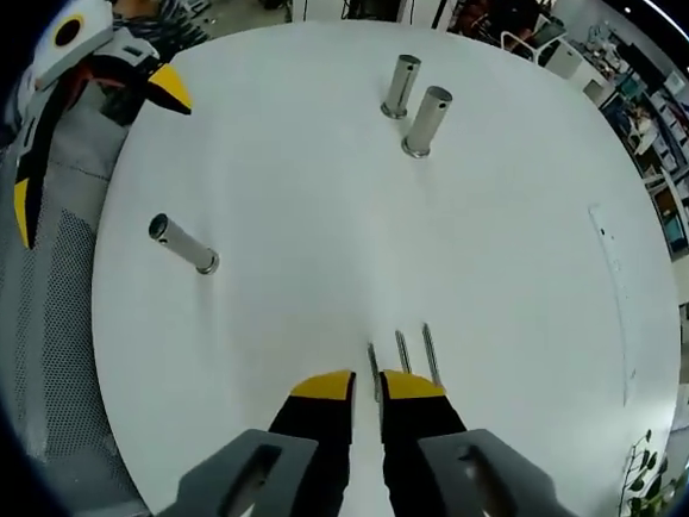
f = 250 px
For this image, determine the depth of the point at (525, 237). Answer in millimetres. 181 millimetres
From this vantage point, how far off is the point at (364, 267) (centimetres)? 16.3 centimetres
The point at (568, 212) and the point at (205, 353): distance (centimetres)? 36.9 centimetres
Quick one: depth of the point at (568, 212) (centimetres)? 19.9 centimetres
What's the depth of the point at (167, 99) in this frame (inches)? 4.4 inches
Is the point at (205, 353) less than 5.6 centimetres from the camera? no
